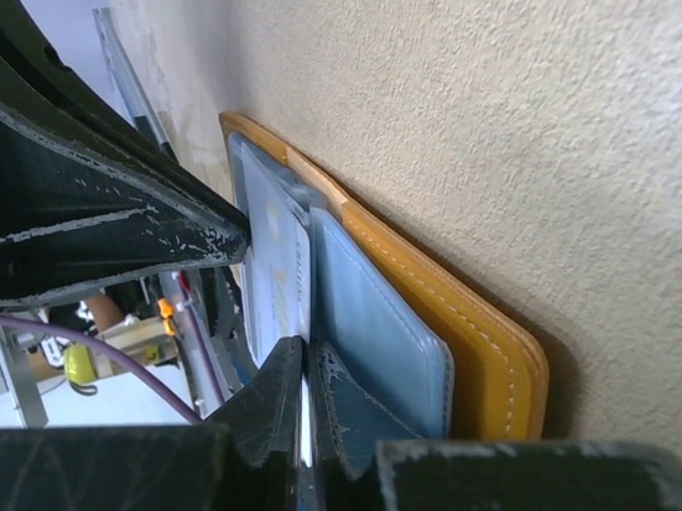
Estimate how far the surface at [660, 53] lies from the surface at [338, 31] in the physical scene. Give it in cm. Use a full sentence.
Taking depth into account, the surface at [338, 31] and the surface at [660, 53] are 6.9 cm apart.
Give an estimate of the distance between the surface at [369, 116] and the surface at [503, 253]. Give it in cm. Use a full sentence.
A string stretched from the surface at [369, 116] to the surface at [503, 253] would measure 4.1 cm.
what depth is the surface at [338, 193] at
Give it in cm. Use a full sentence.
The distance from the camera to the surface at [338, 193] is 12.4 cm.
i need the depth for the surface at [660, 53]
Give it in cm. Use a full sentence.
The surface at [660, 53] appears at a camera distance of 5.2 cm.
